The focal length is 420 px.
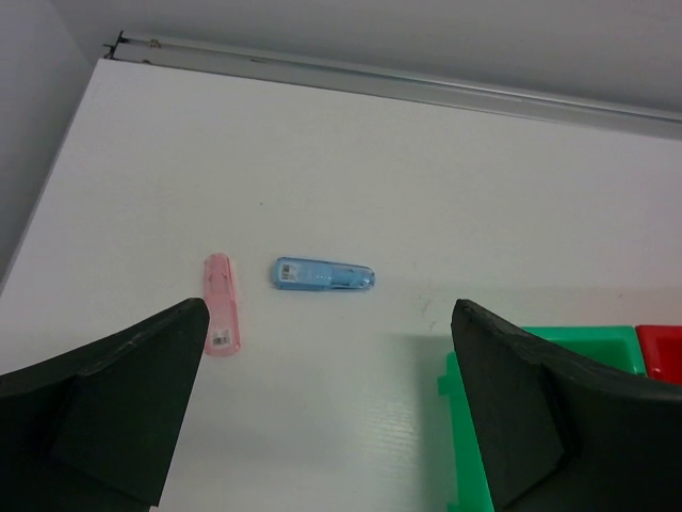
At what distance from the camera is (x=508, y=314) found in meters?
0.357

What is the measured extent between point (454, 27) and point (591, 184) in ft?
0.697

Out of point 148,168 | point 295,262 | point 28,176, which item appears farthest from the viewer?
point 28,176

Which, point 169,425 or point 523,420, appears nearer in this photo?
point 523,420

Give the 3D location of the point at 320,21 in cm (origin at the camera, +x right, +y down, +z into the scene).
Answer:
(-2.5, -25.5, 43.9)

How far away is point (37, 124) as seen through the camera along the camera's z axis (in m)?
0.459

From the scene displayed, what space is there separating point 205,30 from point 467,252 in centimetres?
37.8

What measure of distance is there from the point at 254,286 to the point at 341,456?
15.0 cm

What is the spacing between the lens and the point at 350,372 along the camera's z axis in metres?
0.331

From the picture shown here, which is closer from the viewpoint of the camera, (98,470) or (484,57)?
(98,470)

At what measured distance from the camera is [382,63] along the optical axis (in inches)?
18.70

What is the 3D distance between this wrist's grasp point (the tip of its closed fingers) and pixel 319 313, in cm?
19.9

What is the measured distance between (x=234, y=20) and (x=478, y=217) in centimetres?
33.5

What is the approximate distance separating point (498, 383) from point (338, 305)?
24.7 centimetres

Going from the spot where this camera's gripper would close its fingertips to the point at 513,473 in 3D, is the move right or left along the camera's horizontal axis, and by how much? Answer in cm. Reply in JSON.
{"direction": "right", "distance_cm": 4.6}

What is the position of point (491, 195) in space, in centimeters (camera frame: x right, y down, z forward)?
(14.1, -6.3, 39.7)

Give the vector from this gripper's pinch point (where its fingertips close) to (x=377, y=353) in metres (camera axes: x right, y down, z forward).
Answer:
(0.033, 0.058, 0.188)

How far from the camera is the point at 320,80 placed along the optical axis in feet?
1.465

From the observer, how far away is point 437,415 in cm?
32.4

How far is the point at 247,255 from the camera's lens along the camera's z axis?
359 mm

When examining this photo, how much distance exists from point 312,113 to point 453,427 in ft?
1.029

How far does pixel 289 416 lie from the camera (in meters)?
0.316

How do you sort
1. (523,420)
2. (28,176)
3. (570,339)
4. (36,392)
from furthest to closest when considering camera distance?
1. (28,176)
2. (570,339)
3. (523,420)
4. (36,392)

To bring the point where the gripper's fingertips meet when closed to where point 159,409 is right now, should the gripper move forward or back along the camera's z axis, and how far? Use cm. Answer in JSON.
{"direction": "back", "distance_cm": 3.7}

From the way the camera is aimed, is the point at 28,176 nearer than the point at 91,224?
No

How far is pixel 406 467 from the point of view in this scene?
31.0 centimetres

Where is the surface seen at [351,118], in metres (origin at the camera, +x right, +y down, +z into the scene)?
(0.007, -0.143, 0.416)
